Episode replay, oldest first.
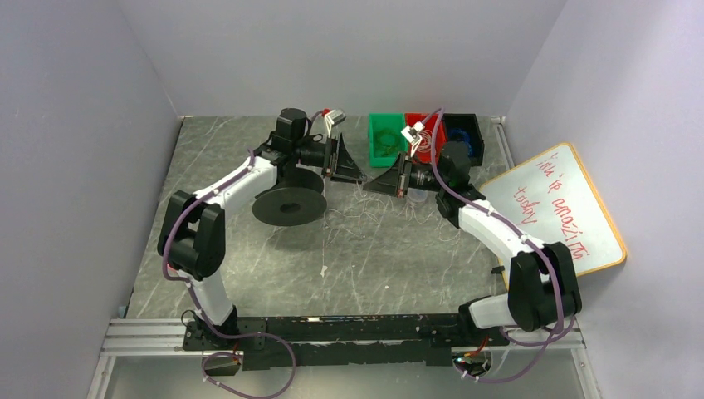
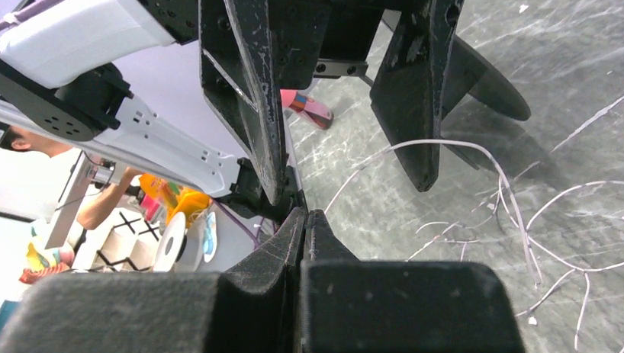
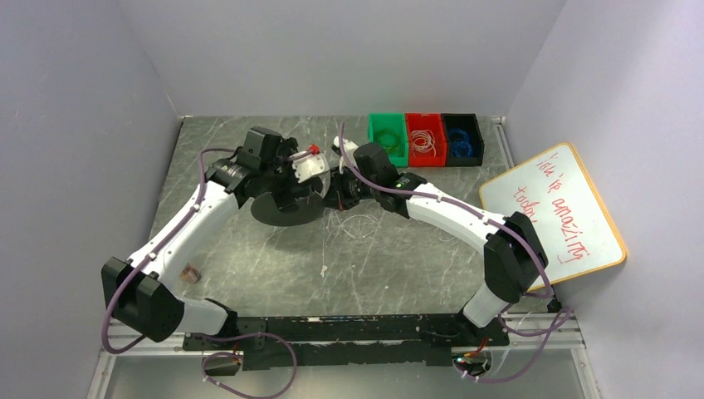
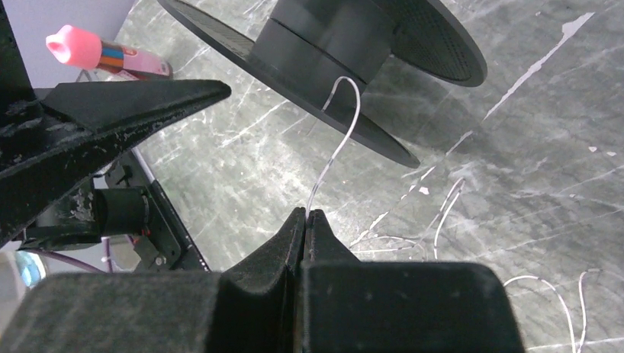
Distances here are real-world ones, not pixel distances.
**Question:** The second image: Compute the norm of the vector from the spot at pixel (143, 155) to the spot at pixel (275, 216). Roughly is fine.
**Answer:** Approximately 0.25 m.

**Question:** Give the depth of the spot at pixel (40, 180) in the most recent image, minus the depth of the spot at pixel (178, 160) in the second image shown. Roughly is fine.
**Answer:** -0.38 m.

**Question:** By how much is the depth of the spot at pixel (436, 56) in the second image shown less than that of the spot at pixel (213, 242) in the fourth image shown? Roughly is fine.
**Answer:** 0.26 m.

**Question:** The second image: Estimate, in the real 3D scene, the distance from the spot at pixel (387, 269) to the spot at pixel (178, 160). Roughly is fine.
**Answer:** Approximately 0.49 m.

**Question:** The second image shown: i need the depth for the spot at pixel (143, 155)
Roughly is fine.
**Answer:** Approximately 0.46 m.

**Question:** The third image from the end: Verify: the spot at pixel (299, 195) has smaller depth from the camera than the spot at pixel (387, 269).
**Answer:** No.

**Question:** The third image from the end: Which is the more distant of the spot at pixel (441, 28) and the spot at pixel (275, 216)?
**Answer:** The spot at pixel (275, 216).

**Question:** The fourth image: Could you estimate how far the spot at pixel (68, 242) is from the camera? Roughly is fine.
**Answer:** Approximately 0.37 m.

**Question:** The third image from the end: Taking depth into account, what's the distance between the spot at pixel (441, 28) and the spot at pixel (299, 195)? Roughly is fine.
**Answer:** Approximately 0.50 m.

